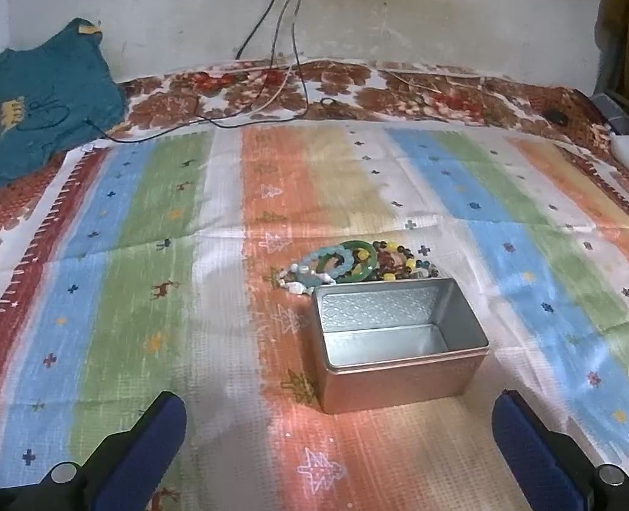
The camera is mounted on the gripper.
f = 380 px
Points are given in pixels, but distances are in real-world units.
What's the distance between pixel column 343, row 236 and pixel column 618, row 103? approximately 136.2 cm
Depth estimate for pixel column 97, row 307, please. approximately 38.7 cm
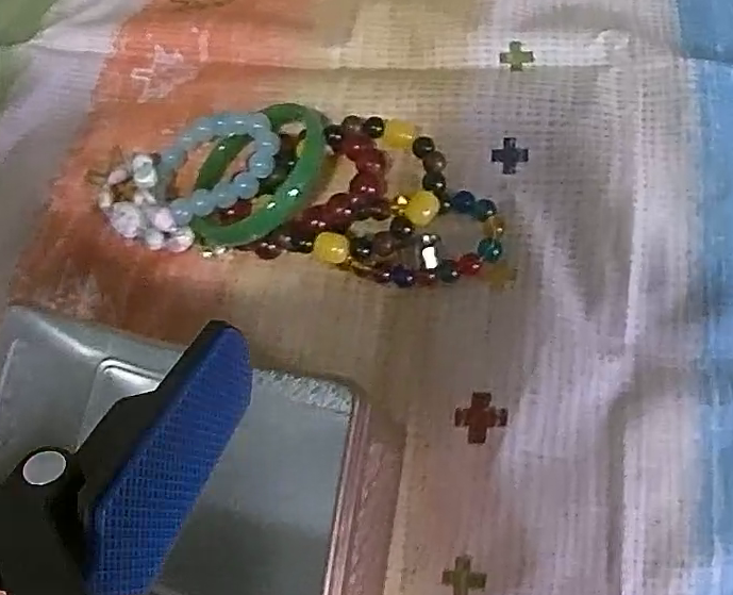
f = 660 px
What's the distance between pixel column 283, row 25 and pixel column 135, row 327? approximately 17.4 cm
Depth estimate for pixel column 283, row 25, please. approximately 32.9 cm
